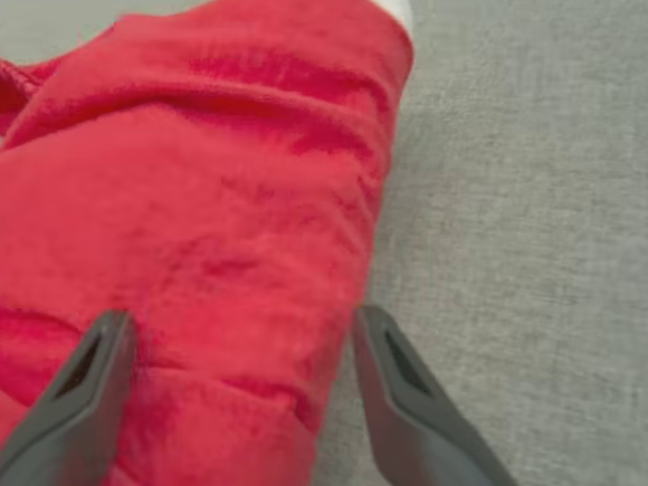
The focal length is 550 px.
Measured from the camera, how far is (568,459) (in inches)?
4.59

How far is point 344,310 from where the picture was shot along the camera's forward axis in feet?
0.369

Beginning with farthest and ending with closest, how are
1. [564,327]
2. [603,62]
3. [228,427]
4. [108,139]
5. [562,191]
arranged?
[603,62] > [562,191] > [564,327] > [108,139] > [228,427]

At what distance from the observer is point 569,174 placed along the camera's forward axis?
0.165 m

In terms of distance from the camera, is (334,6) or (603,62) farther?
(603,62)

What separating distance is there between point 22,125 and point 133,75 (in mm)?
30

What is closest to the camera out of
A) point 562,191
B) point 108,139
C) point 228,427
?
point 228,427

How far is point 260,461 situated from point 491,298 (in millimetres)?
75

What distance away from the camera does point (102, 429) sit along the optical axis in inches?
3.20

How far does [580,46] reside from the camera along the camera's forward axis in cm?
20.4

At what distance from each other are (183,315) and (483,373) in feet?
0.226

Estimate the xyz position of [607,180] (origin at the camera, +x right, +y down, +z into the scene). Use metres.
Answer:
(0.073, -0.016, 0.162)

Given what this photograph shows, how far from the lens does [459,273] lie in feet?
0.486

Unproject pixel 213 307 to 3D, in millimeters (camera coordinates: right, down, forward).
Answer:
(-21, 13, 106)

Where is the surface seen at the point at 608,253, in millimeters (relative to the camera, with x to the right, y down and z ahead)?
(67, 3, 147)

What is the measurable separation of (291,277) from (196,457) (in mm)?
39

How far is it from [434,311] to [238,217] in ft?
0.189

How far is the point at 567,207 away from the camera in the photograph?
0.157 meters

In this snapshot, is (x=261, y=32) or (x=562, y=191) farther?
(x=562, y=191)

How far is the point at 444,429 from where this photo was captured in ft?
0.267

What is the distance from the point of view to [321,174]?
0.121 m

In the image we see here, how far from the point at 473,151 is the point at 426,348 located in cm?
6.9

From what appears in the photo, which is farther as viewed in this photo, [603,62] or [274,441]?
[603,62]
